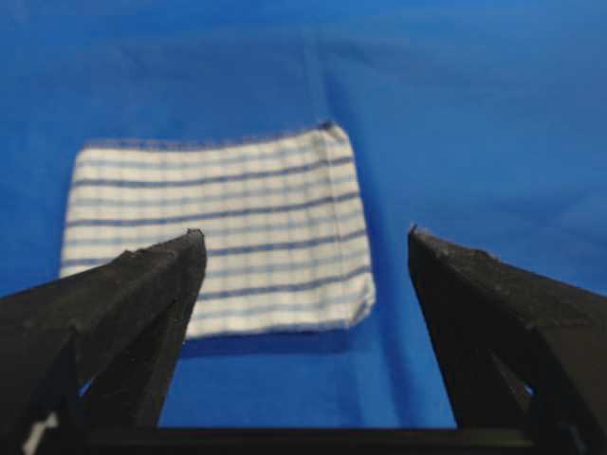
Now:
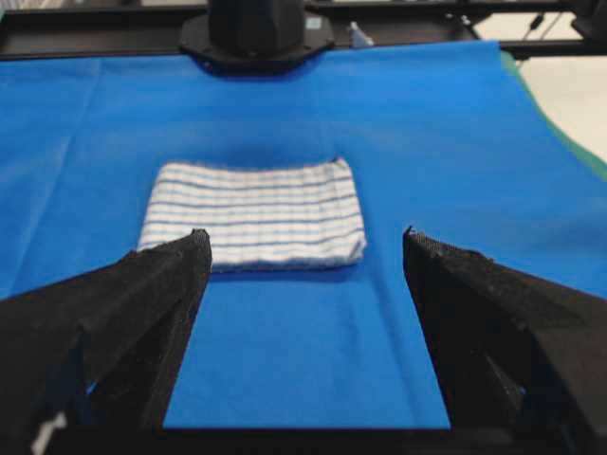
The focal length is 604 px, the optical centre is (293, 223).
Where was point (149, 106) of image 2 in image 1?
[57, 20]
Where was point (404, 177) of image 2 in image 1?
[427, 144]
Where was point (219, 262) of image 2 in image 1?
hidden
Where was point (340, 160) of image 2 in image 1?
[336, 126]
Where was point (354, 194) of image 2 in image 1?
[356, 193]
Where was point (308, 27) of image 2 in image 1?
out of view
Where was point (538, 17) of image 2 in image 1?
out of view
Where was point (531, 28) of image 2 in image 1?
out of view
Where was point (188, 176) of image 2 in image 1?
[117, 169]
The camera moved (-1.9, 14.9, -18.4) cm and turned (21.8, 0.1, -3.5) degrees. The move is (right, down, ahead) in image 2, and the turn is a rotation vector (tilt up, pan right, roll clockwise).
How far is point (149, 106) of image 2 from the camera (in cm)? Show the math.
Same point in image 1: (57, 20)
Lens distortion: small
Corrected for the turn = (57, 20) rotated by (-21.8, -0.1, 3.5) degrees = (74, 244)
Shift in y = 244 - 106 = 138 px
Pixels from centre = 244 - 223 = 21 px
Depth = (focal length * move down - pixels from centre * move ahead) / shift = (604 * 14.9 - 21 * (-18.4)) / 138 = (8999.6 - (-386.4)) / 138 = 9386 / 138 = 68.0 cm
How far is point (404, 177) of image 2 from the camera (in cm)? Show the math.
Same point in image 1: (427, 144)
Lens distortion: small
Corrected for the turn = (427, 144) rotated by (-21.8, -0.1, 3.5) degrees = (427, 386)
Shift in y = 386 - 177 = 209 px
Pixels from centre = 386 - 223 = 163 px
Depth = (focal length * move down - pixels from centre * move ahead) / shift = (604 * 14.9 - 163 * (-18.4)) / 209 = (8999.6 - (-2999.2)) / 209 = 11998.8 / 209 = 57.4 cm
